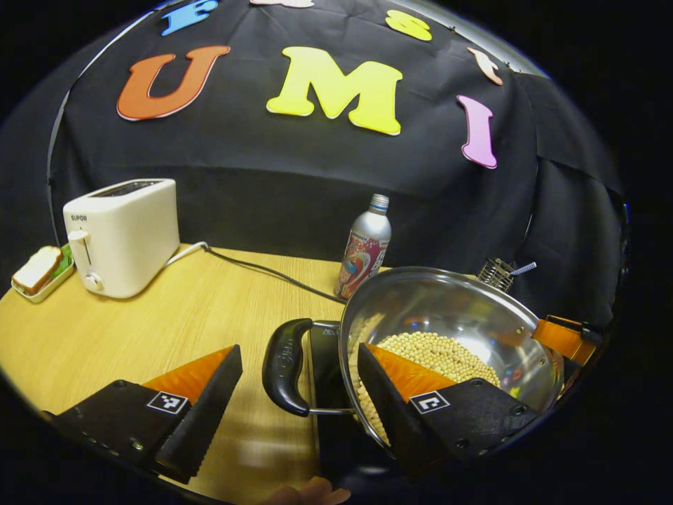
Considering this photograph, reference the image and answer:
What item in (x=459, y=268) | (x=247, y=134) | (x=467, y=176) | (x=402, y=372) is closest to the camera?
(x=402, y=372)

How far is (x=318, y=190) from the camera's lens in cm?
52.2

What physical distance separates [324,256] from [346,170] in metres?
0.259

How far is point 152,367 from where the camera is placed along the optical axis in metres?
0.145

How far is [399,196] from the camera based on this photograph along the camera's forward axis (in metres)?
0.585

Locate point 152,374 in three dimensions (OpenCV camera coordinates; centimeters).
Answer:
(-18.4, 14.6, 13.8)

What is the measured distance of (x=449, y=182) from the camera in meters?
0.580

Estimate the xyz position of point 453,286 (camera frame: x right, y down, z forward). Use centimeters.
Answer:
(16.3, 5.1, 27.6)

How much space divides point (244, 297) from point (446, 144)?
2.225ft

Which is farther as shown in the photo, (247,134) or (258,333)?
(247,134)

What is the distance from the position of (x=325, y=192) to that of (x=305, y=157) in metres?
0.110

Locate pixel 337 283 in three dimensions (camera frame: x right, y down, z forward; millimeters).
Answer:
(2, 55, 352)

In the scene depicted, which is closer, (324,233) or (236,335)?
(236,335)

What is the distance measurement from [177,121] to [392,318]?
0.631 metres

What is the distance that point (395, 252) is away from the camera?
66.2cm

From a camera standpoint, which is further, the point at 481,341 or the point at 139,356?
the point at 481,341

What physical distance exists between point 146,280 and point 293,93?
0.553 metres

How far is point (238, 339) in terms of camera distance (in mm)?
227

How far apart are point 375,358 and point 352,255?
0.210 metres

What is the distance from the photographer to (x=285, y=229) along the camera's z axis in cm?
53.7

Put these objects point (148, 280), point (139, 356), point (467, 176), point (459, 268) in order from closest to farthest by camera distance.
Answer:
1. point (139, 356)
2. point (148, 280)
3. point (467, 176)
4. point (459, 268)

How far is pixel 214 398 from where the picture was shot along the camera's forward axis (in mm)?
74

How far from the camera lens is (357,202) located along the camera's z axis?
1.850 ft
